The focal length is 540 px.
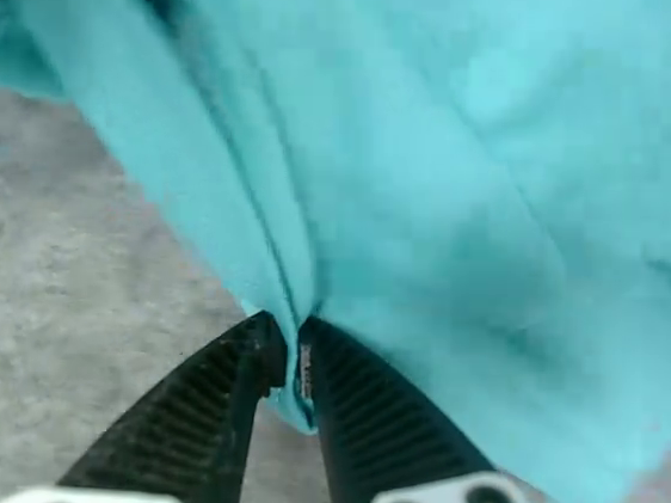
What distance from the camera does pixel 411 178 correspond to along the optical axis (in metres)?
0.119

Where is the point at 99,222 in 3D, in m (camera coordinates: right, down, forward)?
(-0.056, -0.007, 0.127)

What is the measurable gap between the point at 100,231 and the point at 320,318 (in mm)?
56

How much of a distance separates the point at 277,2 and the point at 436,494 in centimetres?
9.3

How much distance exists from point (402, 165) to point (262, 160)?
0.102 ft

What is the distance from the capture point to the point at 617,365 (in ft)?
0.430

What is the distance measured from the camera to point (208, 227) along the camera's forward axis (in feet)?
0.397

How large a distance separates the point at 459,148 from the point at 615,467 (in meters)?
0.088

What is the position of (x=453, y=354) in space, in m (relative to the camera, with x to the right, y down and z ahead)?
(0.029, 0.025, 0.132)

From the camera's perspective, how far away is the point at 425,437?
0.303 ft

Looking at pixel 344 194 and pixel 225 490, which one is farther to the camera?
pixel 344 194

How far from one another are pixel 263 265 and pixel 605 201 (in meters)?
0.078

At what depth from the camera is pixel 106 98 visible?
11.0 cm

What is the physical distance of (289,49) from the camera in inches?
4.41

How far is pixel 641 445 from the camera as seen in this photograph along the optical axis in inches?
5.24

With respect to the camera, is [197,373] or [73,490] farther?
[197,373]

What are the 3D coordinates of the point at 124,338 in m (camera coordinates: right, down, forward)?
(-0.054, 0.022, 0.137)

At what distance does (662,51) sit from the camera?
0.112 m

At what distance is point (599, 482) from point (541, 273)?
0.185 ft

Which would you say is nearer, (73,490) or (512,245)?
(73,490)

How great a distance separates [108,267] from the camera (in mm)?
131
